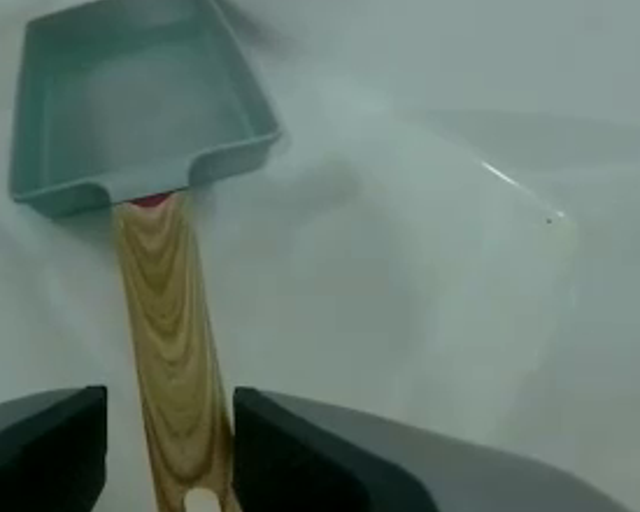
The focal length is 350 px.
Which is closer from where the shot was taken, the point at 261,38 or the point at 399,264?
the point at 399,264

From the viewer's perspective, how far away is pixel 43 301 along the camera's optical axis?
0.477ft

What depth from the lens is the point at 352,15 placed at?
0.212m

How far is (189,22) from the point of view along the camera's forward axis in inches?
9.74

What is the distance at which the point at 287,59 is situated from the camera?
25.1cm

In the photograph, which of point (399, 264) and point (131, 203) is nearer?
point (131, 203)

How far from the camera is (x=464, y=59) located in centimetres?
20.0

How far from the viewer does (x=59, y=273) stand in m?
0.153

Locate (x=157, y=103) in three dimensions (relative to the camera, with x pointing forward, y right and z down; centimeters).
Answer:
(21.5, -10.8, -10.9)

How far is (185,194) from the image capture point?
153 millimetres

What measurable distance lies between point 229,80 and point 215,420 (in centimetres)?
21.5

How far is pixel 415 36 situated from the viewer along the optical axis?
204 mm

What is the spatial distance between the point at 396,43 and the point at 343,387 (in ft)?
0.657

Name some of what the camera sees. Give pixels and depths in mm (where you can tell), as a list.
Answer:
- sink (541, 115)
- pan (133, 103): 211 mm

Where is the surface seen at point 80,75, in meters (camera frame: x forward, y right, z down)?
(0.213, -0.181, -0.147)

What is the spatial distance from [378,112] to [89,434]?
0.240 m

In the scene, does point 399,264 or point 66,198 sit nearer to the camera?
point 66,198

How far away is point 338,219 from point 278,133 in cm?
5.9
